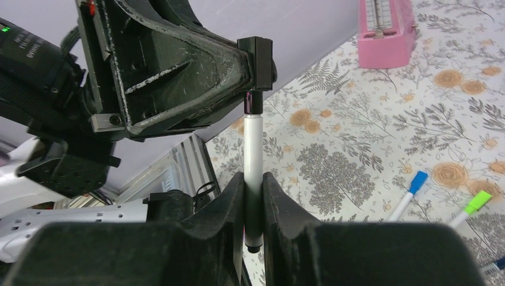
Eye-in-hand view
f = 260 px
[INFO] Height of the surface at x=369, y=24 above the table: 8.7 centimeters
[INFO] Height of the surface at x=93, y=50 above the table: 37.0 centimeters
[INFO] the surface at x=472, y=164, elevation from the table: 0.0 centimeters
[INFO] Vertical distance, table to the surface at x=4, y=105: 37.2 centimeters
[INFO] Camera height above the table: 40.2 centimeters
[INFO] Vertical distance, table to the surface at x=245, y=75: 34.2 centimeters
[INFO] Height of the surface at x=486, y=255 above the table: 0.0 centimeters
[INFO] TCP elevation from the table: 28.7 centimeters
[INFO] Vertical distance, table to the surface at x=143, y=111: 33.8 centimeters
